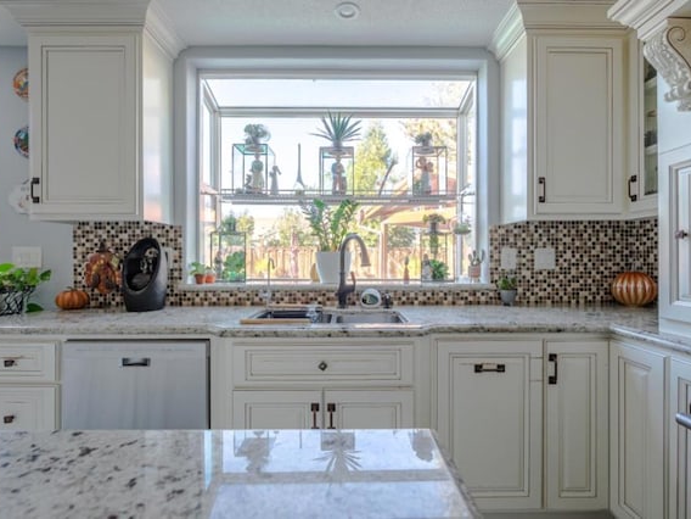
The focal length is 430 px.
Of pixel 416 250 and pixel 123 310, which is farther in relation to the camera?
pixel 416 250

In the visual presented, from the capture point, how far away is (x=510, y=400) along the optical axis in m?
1.87

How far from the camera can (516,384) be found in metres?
1.87

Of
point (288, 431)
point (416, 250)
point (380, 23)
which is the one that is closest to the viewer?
point (288, 431)

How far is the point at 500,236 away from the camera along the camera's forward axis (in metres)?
2.54

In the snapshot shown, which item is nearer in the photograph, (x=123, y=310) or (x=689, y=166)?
(x=689, y=166)

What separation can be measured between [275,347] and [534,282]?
1592mm

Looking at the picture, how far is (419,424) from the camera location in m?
1.82

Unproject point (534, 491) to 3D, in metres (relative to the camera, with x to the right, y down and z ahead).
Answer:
(0.81, 0.99, 1.87)

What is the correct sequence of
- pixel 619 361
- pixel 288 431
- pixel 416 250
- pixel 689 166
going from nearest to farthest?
pixel 288 431 → pixel 689 166 → pixel 619 361 → pixel 416 250

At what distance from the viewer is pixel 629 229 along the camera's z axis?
2535 mm

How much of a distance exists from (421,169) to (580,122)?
34.8 inches

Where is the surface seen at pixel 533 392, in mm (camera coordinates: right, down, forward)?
(799, 568, 1865)

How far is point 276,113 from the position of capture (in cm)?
272

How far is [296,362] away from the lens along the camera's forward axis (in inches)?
71.0

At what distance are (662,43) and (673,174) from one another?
454 mm

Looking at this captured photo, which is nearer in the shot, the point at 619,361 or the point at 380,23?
the point at 619,361

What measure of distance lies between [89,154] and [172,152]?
1.55ft

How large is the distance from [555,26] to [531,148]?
59 centimetres

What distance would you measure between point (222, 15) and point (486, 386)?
218cm

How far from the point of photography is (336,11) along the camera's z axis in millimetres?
2140

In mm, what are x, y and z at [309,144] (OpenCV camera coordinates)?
(-228, -725, 2717)

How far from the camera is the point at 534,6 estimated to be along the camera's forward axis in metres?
2.08
